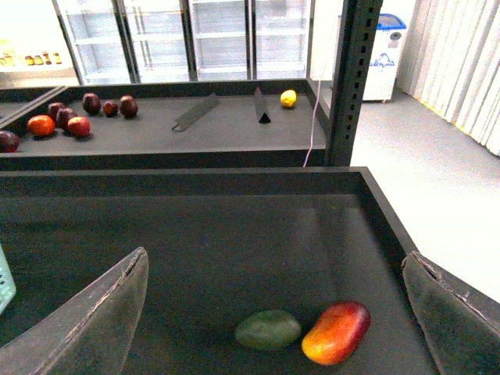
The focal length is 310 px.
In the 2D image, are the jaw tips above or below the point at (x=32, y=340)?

Above

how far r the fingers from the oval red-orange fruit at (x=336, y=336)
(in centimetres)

Around 40.9 centimeters

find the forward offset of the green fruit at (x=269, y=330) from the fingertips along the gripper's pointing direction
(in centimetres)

Around 21.8 centimeters

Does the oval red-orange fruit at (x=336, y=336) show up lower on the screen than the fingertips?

Yes

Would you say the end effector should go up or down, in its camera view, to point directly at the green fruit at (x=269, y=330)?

Down

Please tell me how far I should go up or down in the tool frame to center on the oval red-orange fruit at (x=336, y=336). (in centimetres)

33.4 centimeters down

